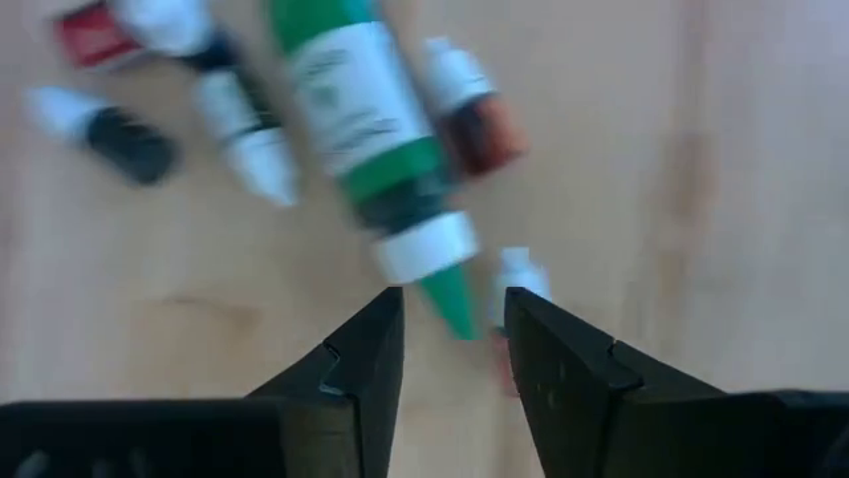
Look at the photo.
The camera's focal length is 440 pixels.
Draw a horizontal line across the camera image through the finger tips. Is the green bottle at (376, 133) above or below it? In the camera image, the green bottle at (376, 133) is above the finger tips.
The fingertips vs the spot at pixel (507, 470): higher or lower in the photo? In the photo, the fingertips appear higher than the spot at pixel (507, 470).
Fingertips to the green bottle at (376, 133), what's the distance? Around 5.4 centimeters to the green bottle at (376, 133).
